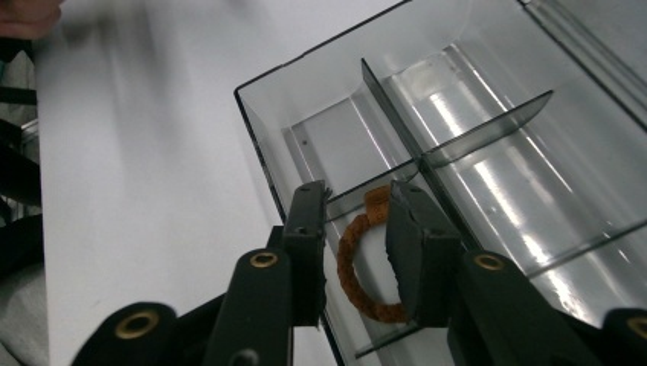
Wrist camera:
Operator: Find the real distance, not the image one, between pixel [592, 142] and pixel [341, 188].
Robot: roughly 11.5 centimetres
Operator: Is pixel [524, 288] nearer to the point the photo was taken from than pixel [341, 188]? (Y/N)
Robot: Y
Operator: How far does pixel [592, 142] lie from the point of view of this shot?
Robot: roughly 14.7 centimetres
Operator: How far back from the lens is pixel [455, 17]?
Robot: roughly 16.3 centimetres
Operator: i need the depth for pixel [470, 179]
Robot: roughly 15.5 centimetres
